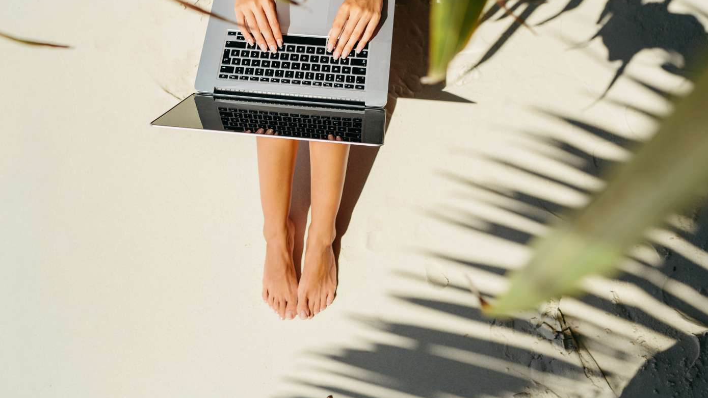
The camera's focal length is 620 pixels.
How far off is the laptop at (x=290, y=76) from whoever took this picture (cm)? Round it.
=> 104 cm.
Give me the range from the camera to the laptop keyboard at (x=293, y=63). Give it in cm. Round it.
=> 105 cm.
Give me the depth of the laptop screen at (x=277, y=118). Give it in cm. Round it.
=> 103 cm.
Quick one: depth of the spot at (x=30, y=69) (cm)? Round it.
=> 133 cm.
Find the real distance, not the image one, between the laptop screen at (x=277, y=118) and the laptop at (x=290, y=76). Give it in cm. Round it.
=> 8 cm.
